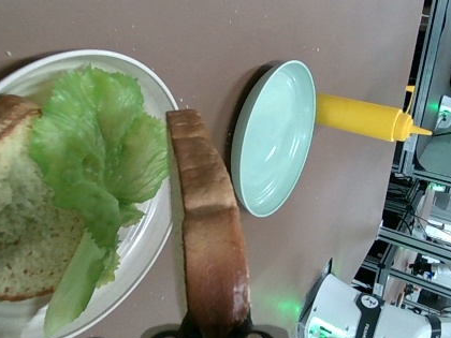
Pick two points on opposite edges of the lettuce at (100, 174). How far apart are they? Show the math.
Physical size ~ 13.4 cm
Edges: (91, 67), (110, 279)
Size in pixels = sqrt((110 - 91)**2 + (279 - 67)**2) = 213 px
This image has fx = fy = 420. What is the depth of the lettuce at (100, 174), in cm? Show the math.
Distance = focal length * physical size / size in pixels = 420 * 13.4 / 213 = 26.4 cm
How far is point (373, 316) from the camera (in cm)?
89.8
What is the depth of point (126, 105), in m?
0.256
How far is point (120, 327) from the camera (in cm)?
38.0
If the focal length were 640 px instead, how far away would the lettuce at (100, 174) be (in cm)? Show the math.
Distance = focal length * physical size / size in pixels = 640 * 13.4 / 213 = 40.3 cm
